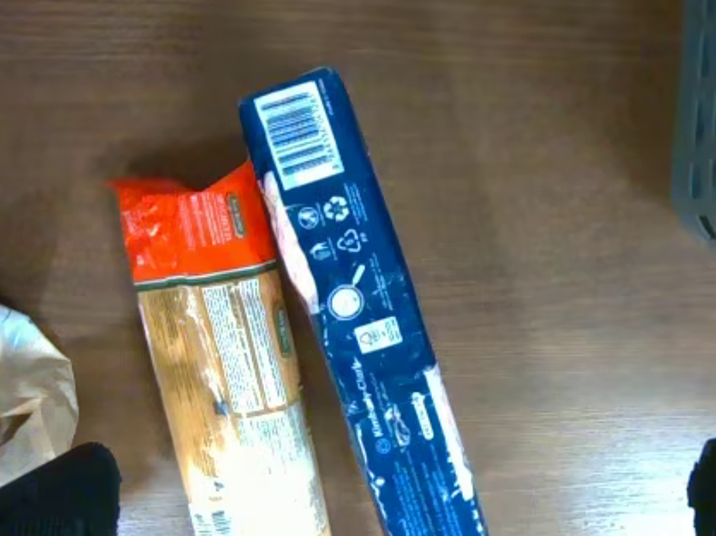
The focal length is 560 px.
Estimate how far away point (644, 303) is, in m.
0.37
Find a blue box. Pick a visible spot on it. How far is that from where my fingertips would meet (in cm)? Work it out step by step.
Where the fingertips would meet: at (417, 473), depth ≈ 9.5 cm
Blue box: at (302, 129), depth ≈ 26.7 cm
Ahead = object depth − fingertip depth = 26.7 − 9.5 = 17.2 cm
Right of the fingertips ≈ -5.7 cm
Down from the fingertips ≈ -10.5 cm
Distance = √(ahead² + right² + down²) = √(17.2² + (-5.7)² + (-10.5)²) = 20.9 cm
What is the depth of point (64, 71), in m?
0.33
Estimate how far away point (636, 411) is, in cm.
37.8
